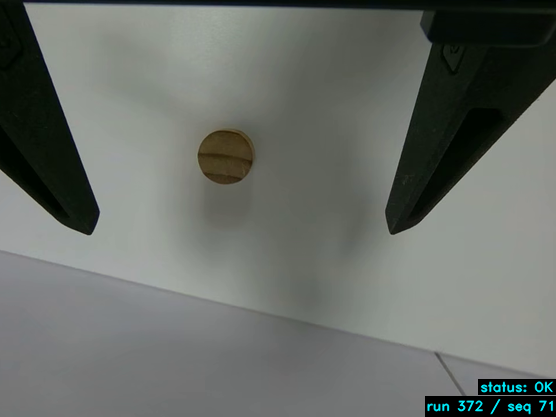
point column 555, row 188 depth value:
9.8 in
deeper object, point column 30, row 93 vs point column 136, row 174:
point column 136, row 174
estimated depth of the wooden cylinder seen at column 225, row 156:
9.3 in
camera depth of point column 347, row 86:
9.1 in
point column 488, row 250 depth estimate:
10.4 in
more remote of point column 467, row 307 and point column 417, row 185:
point column 467, row 307
